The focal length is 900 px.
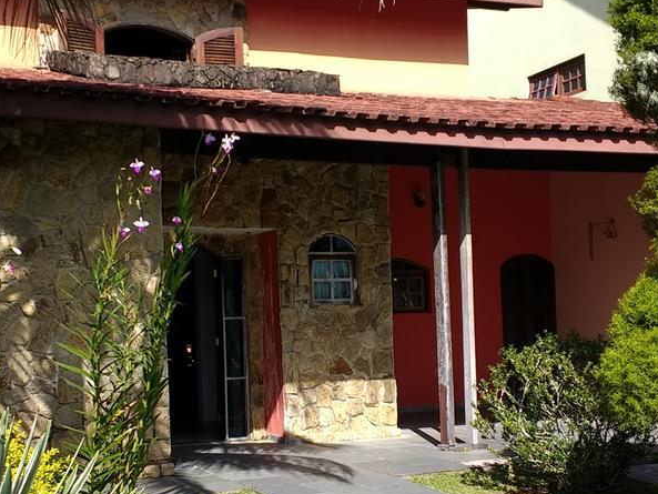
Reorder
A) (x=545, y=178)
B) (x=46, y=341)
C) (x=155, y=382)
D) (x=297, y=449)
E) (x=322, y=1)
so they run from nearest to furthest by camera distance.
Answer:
(x=155, y=382), (x=46, y=341), (x=297, y=449), (x=322, y=1), (x=545, y=178)

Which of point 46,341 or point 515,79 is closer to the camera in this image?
point 46,341

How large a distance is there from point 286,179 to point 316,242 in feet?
2.79

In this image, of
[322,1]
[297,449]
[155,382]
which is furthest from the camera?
[322,1]

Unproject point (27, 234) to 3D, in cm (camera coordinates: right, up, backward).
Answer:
(-275, 11, -806)

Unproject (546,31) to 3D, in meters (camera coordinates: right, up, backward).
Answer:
(3.49, 3.46, -15.27)

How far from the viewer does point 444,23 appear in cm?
1277

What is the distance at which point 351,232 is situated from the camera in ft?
36.9

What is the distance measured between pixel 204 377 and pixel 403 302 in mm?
3109

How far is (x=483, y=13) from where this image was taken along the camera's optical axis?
55.7ft

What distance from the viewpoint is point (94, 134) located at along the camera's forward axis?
841 centimetres

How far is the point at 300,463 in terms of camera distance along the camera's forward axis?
9.29m

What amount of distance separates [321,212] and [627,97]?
4937mm

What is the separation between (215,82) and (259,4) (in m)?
2.13

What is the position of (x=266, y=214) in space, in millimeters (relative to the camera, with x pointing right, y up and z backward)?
(-753, 378, -10814)

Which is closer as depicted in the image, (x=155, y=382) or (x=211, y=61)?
(x=155, y=382)

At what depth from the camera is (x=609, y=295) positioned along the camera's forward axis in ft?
44.7

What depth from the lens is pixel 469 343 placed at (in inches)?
390

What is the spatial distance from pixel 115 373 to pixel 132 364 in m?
0.29

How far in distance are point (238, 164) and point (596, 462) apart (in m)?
5.13

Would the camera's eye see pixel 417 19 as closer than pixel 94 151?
No

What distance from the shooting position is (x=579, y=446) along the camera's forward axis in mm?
7664

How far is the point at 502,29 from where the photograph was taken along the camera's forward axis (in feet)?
53.7
